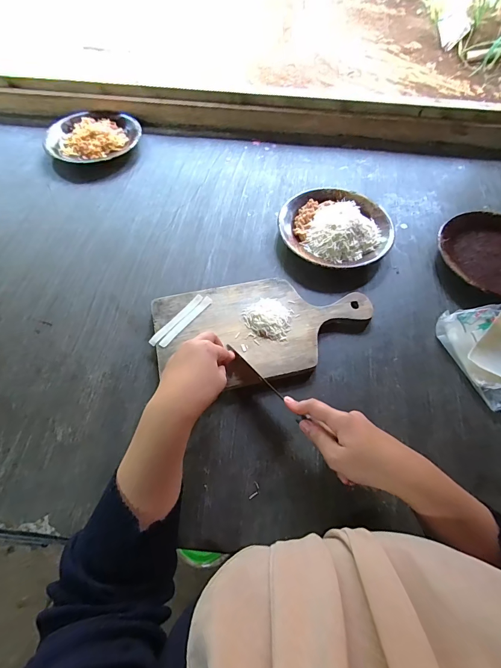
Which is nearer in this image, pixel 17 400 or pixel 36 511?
pixel 36 511

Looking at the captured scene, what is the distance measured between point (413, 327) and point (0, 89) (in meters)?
0.989

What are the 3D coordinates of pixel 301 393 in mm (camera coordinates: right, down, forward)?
(68, 79, 466)

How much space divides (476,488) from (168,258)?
21.05 inches

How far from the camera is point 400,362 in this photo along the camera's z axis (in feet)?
1.613

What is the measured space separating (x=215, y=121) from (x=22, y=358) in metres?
0.624

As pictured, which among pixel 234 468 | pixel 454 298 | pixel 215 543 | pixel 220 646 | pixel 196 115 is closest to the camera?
pixel 220 646

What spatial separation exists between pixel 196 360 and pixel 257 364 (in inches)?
4.60

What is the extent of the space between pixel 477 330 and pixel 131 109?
0.801 meters

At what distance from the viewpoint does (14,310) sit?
52.7cm

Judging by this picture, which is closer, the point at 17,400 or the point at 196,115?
the point at 17,400

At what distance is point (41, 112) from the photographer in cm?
78.7

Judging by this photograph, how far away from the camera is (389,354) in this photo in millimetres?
501

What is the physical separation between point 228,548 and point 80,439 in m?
0.214

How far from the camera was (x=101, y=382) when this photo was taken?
1.527 feet

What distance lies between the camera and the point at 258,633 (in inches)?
8.39

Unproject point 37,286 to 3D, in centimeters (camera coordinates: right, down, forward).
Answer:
(-33.0, -7.4, 54.5)

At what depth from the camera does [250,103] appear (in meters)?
0.754

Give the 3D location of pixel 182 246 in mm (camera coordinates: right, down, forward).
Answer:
(-116, -149, 599)

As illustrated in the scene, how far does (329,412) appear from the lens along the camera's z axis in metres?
0.373

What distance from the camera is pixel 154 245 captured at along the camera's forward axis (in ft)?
1.966

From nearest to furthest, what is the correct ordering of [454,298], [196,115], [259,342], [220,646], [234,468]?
[220,646] → [234,468] → [259,342] → [454,298] → [196,115]

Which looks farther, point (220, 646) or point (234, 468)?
point (234, 468)
